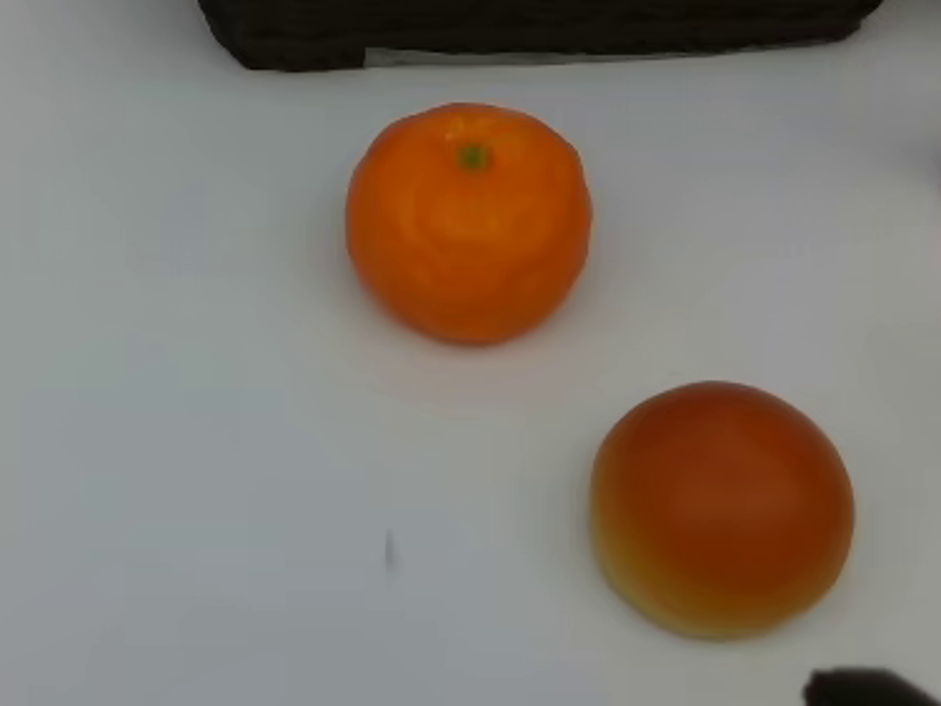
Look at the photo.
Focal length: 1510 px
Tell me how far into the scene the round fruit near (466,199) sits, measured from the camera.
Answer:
The camera is 41.5 cm from the round fruit near (466,199).
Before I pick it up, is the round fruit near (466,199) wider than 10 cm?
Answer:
No
